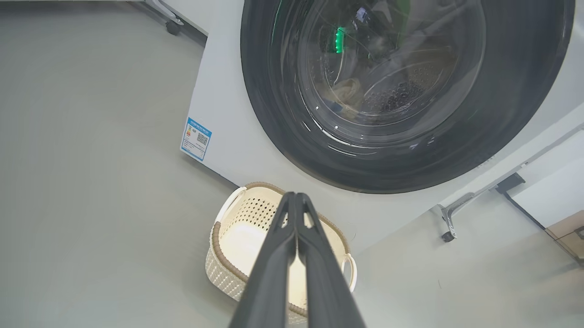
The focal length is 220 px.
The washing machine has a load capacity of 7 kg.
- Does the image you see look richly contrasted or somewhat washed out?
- It looks somewhat washed out, with a pale, hazy look.
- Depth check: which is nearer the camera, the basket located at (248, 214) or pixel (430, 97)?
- pixel (430, 97)
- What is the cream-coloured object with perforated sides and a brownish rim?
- It is a laundry basket.
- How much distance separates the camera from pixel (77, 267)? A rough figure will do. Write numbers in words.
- thirty-four centimetres
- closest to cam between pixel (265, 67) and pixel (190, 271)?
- pixel (265, 67)
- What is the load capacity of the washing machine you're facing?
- The washing machine has a load capacity of 7 kg.
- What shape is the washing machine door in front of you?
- The washing machine door is round.
